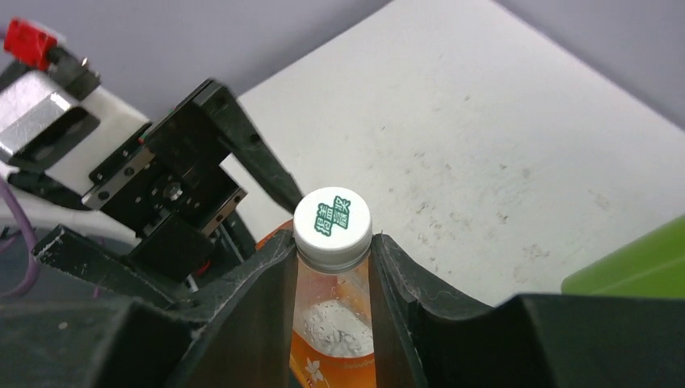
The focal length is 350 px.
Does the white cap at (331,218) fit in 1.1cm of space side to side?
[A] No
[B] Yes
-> [A] No
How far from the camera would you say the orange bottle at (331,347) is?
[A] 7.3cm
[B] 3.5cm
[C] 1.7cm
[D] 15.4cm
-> [D] 15.4cm
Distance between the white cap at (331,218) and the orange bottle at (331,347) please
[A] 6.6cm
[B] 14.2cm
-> [A] 6.6cm
